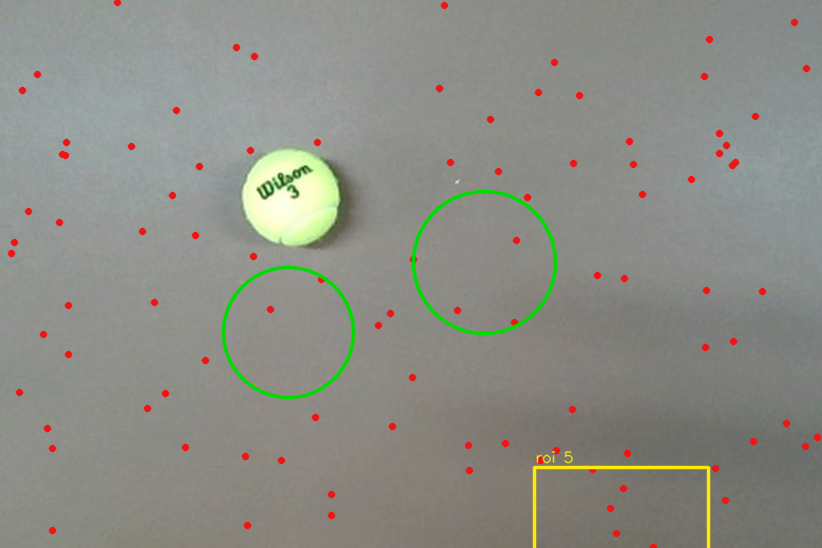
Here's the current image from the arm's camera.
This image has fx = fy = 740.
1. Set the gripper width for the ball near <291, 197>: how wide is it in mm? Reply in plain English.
The span of the ball near <291, 197> from edge to edge is 69 mm.
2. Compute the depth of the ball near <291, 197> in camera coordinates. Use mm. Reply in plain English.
In camera coordinates, the ball near <291, 197> has a depth of 507 mm.
